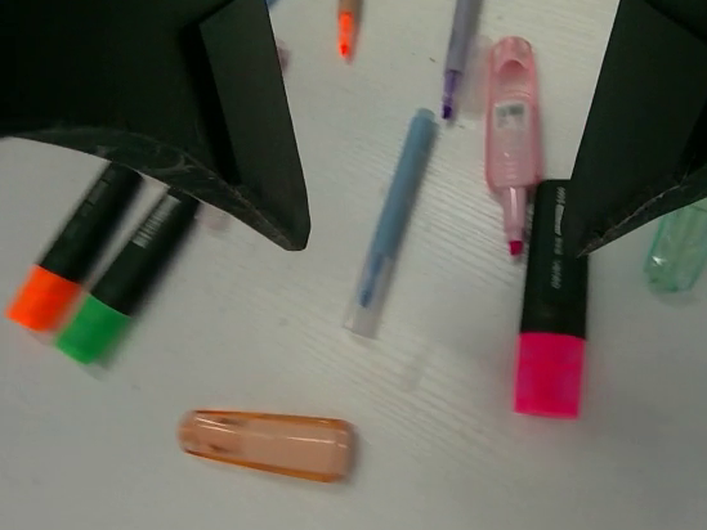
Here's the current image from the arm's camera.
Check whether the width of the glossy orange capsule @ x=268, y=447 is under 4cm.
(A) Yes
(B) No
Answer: A
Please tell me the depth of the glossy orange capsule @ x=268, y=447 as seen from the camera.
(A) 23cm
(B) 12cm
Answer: A
